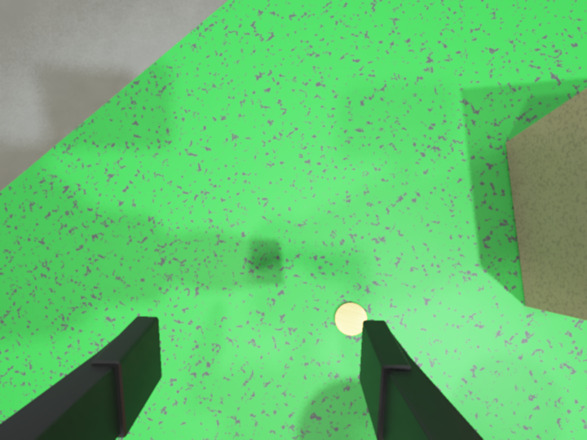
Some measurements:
Q: Distance, please: fingertips to the coin located at <350, 319>.
A: 9.9cm.
Q: For the TCP to reach pixel <558, 138>, what translation is needed in the TCP frame?
A: 13.2cm to the right / 7.1cm up / 5.9cm forward.
Q: Distance-wise, which is closer to the fingertips: pixel <553, 305> or pixel <189, 227>?
A: Pixel <189, 227>.
